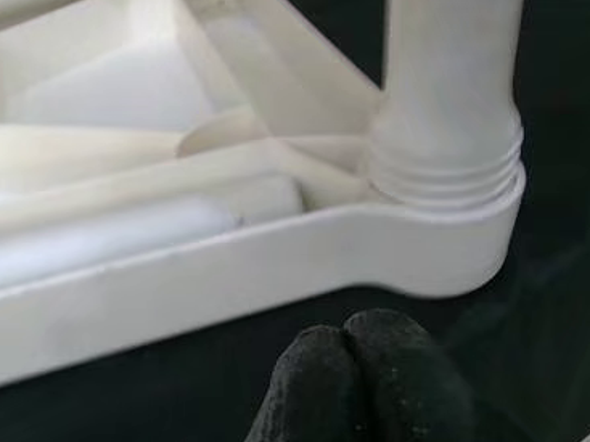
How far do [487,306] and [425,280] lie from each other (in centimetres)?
2.2

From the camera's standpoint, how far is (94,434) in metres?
0.186

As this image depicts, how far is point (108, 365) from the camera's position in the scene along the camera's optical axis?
0.205 meters

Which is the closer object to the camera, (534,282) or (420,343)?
(420,343)

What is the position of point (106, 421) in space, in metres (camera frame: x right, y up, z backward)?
(-0.055, -0.059, -0.189)

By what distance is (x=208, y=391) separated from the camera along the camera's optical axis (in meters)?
0.195

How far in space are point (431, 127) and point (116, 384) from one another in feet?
0.404

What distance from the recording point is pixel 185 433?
0.185 meters

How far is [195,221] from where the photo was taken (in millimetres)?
204

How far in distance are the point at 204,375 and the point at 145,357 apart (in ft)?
0.069

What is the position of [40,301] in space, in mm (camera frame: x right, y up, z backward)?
(-71, -23, -185)

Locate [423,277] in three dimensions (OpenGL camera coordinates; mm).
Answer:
(44, -19, -221)

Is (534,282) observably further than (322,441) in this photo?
Yes

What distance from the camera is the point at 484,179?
0.670 ft

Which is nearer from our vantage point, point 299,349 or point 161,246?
point 299,349

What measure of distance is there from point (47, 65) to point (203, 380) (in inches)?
7.91

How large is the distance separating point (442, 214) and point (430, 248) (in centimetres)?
1.3

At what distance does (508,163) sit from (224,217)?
0.300ft

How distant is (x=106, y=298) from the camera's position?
190 millimetres

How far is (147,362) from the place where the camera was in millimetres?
205

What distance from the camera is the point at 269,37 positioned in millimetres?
355
